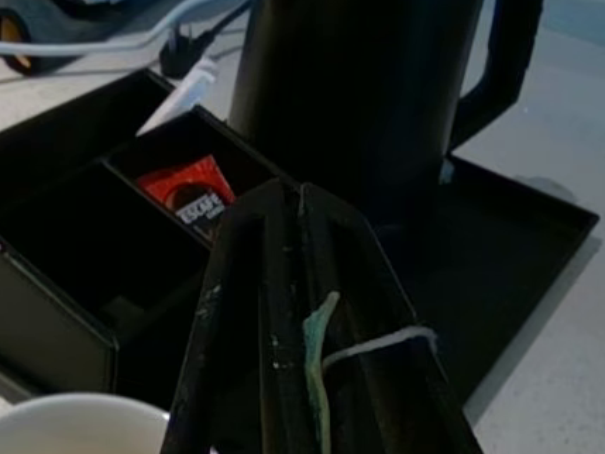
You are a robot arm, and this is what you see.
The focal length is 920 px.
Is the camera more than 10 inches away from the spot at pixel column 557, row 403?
Yes

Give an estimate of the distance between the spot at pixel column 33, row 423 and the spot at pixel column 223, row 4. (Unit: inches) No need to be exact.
24 inches

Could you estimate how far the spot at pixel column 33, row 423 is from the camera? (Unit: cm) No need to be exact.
28 centimeters

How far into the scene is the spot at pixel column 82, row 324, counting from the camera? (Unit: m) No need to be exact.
0.36 meters

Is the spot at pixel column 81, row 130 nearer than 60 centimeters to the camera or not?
Yes

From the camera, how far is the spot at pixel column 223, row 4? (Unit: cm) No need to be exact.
84 centimeters

